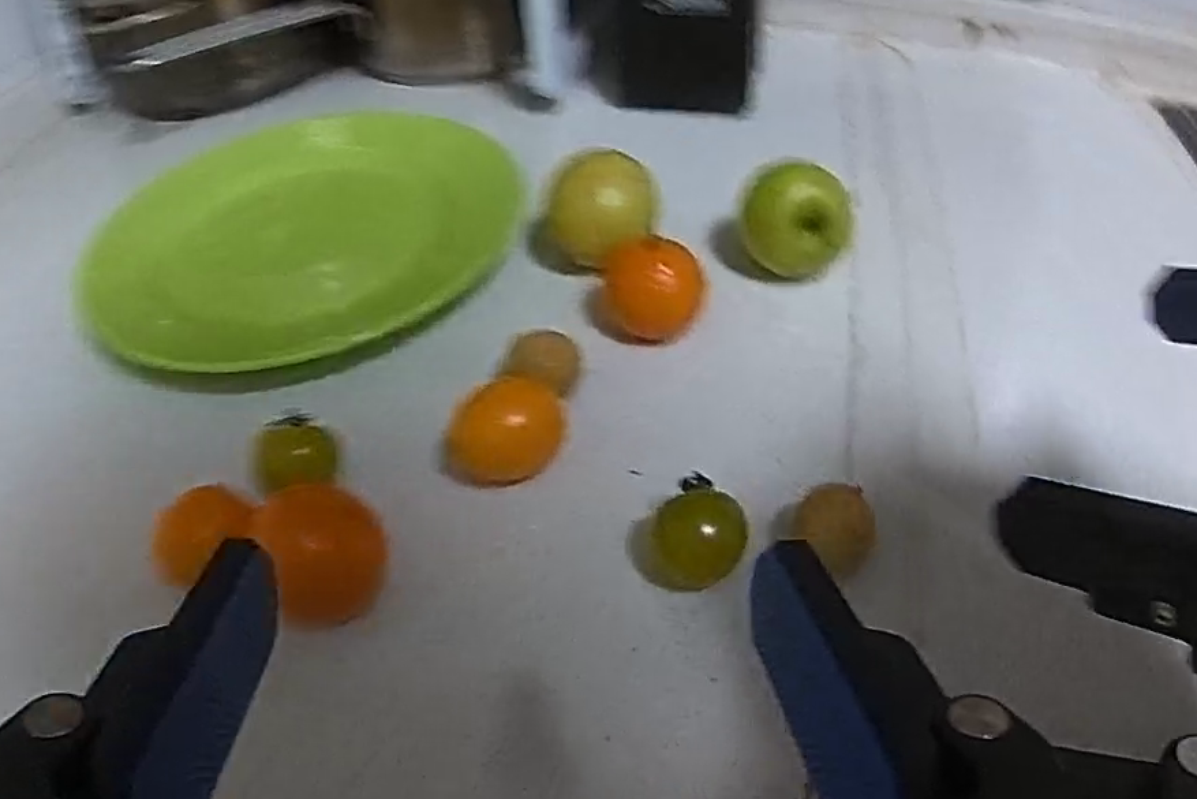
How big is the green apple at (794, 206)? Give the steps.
Physical size ≈ 5.0 cm
Edges: (794, 160), (794, 282)
Size in pixels = 282 - 160 = 122 px
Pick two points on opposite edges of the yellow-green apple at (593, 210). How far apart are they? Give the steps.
Physical size ≈ 5.1 cm
Edges: (555, 249), (640, 164)
Size in pixels = √((640 - 555)² + (249 - 164)²) = 120 px
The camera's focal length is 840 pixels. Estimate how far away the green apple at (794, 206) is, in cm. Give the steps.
Distance = focal length × physical size / size in pixels = 840 × 5.0 / 122 = 34.4 cm
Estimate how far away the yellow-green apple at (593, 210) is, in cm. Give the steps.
Distance = focal length × physical size / size in pixels = 840 × 5.1 / 120 = 35.7 cm
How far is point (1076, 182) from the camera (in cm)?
39.7
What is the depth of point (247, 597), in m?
0.103
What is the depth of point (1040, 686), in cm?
19.1
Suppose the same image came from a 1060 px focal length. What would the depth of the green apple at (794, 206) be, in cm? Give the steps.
Distance = focal length × physical size / size in pixels = 1060 × 5.0 / 122 = 43.4 cm
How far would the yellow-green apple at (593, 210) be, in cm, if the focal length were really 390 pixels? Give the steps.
Distance = focal length × physical size / size in pixels = 390 × 5.1 / 120 = 16.6 cm
